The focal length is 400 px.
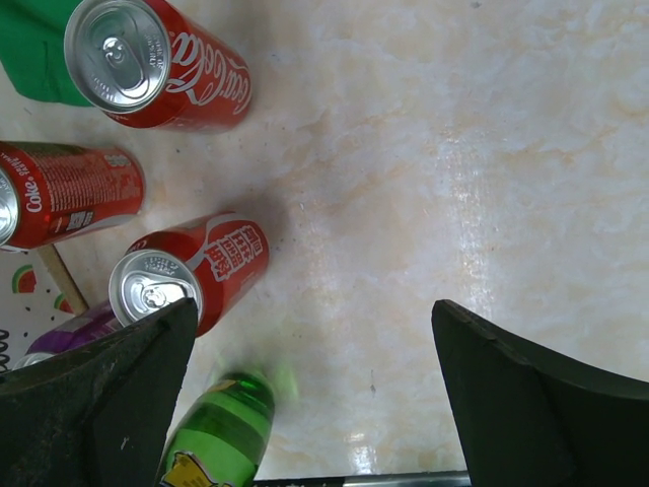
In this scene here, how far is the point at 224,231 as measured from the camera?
0.252 metres

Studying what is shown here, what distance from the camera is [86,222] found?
260mm

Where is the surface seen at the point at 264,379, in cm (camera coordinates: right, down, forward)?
(-5.2, 11.5, 34.4)

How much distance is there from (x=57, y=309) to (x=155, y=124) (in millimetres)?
224

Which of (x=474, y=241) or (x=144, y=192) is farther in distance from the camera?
(x=144, y=192)

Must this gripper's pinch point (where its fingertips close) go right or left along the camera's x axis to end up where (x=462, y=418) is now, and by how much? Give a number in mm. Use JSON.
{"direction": "right", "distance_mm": 45}

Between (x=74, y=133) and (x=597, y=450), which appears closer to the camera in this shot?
(x=597, y=450)

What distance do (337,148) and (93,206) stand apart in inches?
6.73

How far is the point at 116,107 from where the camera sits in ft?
0.637

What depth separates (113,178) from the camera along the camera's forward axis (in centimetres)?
27.7

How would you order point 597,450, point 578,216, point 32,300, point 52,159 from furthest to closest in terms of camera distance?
point 32,300
point 578,216
point 52,159
point 597,450

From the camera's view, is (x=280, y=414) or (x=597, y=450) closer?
(x=597, y=450)

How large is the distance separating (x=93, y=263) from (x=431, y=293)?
0.939 ft

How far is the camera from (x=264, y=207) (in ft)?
1.019

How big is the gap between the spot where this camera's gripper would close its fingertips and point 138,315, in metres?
0.119

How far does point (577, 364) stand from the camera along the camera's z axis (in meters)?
0.086

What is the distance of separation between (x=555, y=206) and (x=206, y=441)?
0.289m

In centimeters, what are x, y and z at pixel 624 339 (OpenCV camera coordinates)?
(22.4, 6.9, 29.4)

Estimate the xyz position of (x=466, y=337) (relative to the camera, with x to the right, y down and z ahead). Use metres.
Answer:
(0.041, 0.026, 0.113)

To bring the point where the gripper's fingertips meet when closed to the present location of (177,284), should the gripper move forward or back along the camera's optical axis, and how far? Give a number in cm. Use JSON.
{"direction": "forward", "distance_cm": 5.8}

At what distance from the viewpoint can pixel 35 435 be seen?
0.065 metres

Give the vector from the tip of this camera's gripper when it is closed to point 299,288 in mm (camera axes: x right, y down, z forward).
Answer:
(-16, 13, 172)

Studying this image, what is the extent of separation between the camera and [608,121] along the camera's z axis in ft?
0.869

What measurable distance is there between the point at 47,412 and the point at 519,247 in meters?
0.295

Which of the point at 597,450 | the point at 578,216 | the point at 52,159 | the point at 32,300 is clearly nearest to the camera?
the point at 597,450

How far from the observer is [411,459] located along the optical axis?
0.341 m

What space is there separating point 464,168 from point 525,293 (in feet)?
0.344
